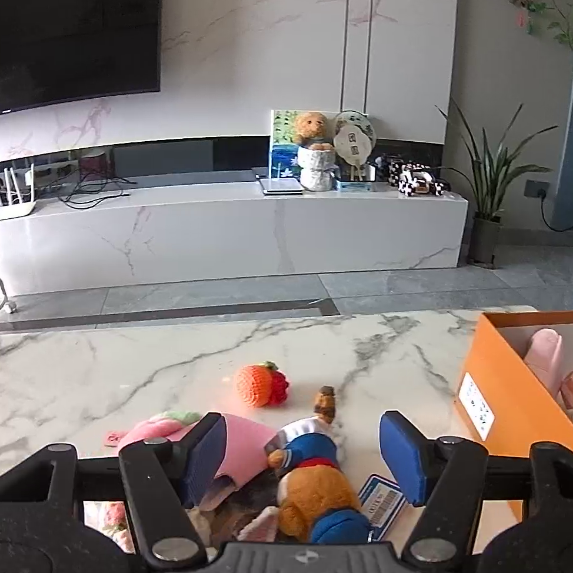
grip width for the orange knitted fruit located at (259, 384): 2.2 inches
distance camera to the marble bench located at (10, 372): 18.5 inches
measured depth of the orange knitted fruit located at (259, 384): 17.2 inches
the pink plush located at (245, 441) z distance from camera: 13.2 inches
